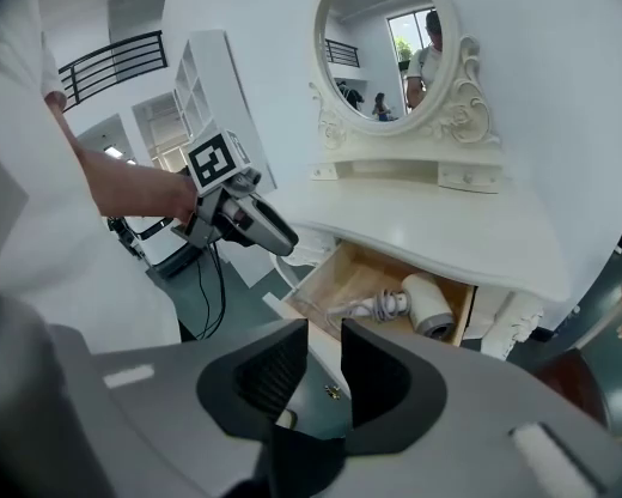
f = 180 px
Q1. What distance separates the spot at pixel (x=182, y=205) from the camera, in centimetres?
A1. about 23.4 cm

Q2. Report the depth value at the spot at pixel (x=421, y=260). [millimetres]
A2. about 281 mm

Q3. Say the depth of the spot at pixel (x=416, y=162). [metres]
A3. about 0.489 m

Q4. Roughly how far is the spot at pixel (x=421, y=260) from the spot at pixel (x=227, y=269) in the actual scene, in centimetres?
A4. about 189.9 cm

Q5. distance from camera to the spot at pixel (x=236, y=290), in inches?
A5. about 61.4 in

